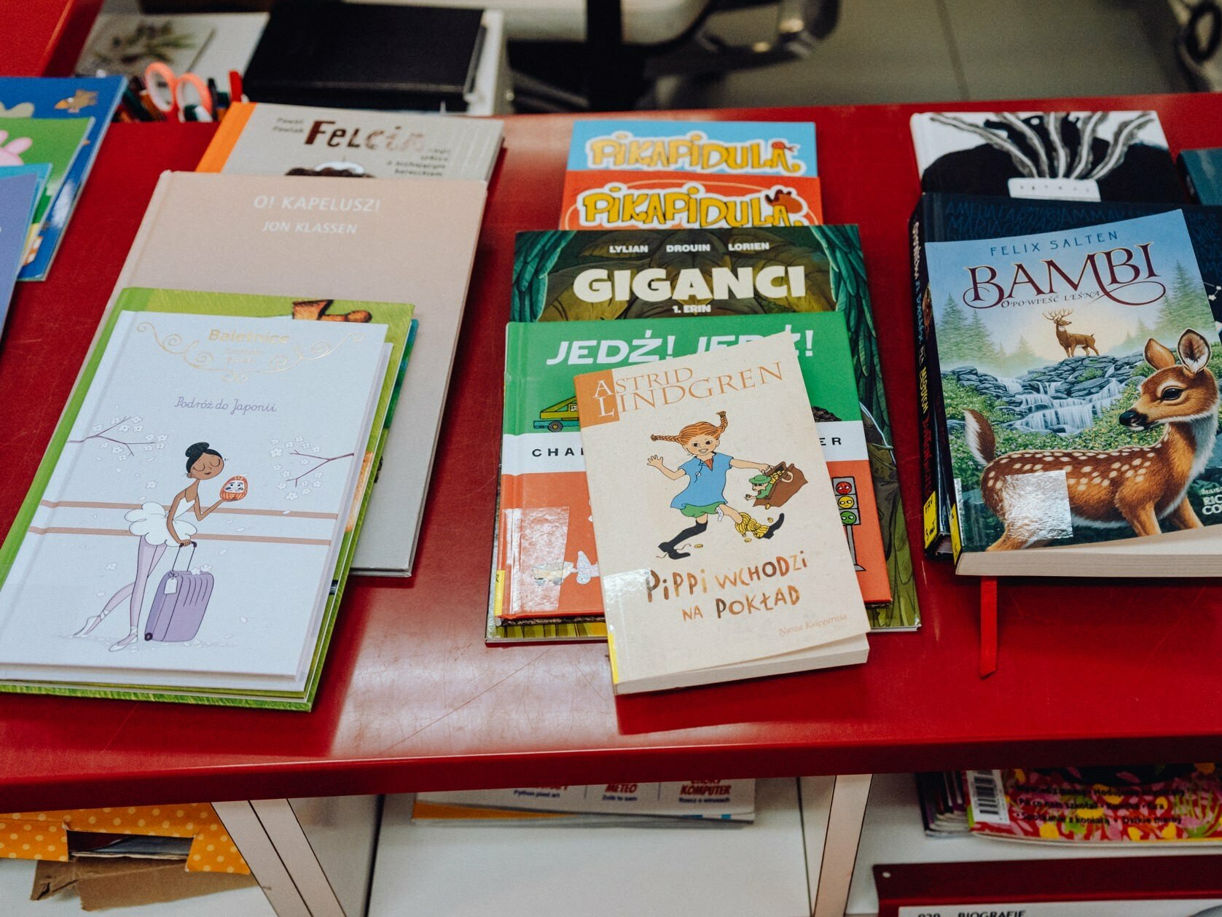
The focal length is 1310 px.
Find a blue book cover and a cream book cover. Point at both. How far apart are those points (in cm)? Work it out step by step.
Blue book cover: at (1217, 291), depth ≈ 76.6 cm
Cream book cover: at (328, 270), depth ≈ 80.0 cm
Offset in the image plane ≈ 52.9 cm
Depth offset = 80.0 - 76.6 = 3.4 cm
Total distance = sqrt(offset in the image plane^2 + depth offset^2) = sqrt(52.9^2 + 3.4^2) = 53.0 cm
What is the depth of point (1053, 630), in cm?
70.0
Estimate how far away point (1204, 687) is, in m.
0.682
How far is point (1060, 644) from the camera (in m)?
0.696
